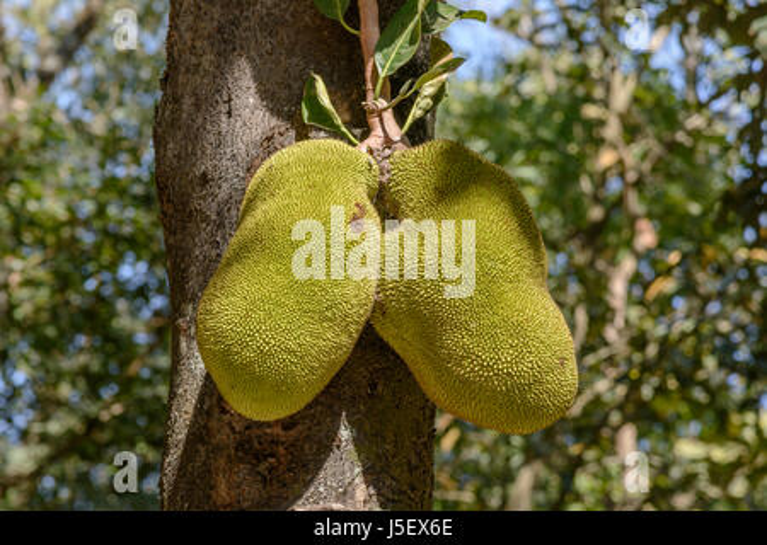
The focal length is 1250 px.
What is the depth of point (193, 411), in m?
1.51
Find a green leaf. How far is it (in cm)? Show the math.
Pixel: (433, 80)
Endpoints: (406, 131), (449, 45)
Size in the image = sqrt((449 - 406)^2 + (131 - 45)^2) = 96 px
True size: about 12.4 cm
Distance = focal length * true size / size in the image = 1250 * 12.4 / 96 = 161.5 cm
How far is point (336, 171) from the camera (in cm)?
148.9
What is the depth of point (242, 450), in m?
1.45
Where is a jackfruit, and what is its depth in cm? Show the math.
Pixel: (501, 309)
Endpoints: (426, 145), (519, 431)
Size in the image = sqrt((519 - 426)^2 + (431 - 145)^2) = 301 px
True size: about 34.9 cm
Distance = focal length * true size / size in the image = 1250 * 34.9 / 301 = 144.9 cm
